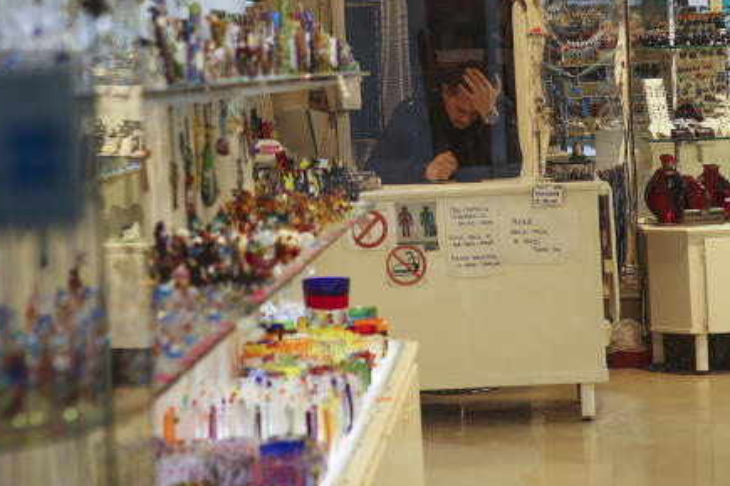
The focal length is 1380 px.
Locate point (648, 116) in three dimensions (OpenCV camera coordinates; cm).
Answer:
(155, -69, 751)

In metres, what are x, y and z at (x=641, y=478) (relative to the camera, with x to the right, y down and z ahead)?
(1.08, 0.91, 5.45)

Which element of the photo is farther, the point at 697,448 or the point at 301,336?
the point at 697,448

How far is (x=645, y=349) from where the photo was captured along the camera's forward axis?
7504 millimetres

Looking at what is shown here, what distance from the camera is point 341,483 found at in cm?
317

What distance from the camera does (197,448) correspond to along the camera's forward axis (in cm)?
276

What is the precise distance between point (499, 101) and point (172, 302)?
16.6 ft

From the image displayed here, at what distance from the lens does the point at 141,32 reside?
6.49ft

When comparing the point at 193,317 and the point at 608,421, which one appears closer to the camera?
the point at 193,317

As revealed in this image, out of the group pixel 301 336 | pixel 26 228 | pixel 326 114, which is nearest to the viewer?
pixel 26 228

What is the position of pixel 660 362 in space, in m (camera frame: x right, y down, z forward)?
(1.57, 0.63, 7.38)

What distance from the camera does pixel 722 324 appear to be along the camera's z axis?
23.4 ft

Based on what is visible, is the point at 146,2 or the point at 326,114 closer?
the point at 146,2

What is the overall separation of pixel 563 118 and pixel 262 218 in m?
4.22

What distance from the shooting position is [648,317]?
7.37 meters

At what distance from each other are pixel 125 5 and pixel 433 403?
16.9ft

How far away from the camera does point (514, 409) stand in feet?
21.7

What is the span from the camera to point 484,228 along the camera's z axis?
6384 mm

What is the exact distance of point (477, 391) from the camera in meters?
6.67

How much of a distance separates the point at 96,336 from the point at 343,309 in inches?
122

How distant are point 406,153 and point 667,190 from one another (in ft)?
5.10

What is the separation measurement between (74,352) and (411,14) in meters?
5.35

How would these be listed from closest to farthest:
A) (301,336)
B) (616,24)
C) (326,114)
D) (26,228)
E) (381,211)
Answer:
1. (26,228)
2. (301,336)
3. (326,114)
4. (381,211)
5. (616,24)
